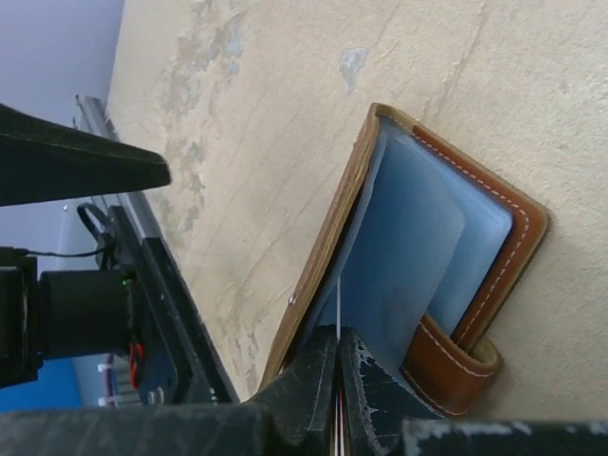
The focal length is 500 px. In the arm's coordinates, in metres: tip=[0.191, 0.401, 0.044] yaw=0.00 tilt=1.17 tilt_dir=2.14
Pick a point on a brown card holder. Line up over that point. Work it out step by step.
Brown card holder: at (413, 189)
Spot straight below the gripper: (388, 337)
Error right in the image ≈ 0.011 m
Error up in the image ≈ 0.046 m
Image right, in the arm's axes = (cos(yaw), sin(yaw)) = (cos(0.00), sin(0.00)) = (1.000, 0.000)
Image up, in the arm's axes = (-sin(yaw), cos(yaw)) = (0.000, 1.000)
Move = error right × image right + error up × image up = 0.011 × (1.000, 0.000) + 0.046 × (0.000, 1.000) = (0.011, 0.046) m
Goal = tip + move = (0.191, 0.401) + (0.011, 0.046) = (0.202, 0.447) m
Length of the move = √(0.011² + 0.046²) = 0.047 m
Already lined up (within 0.02 m)? 0.047 ≥ 0.02, so no
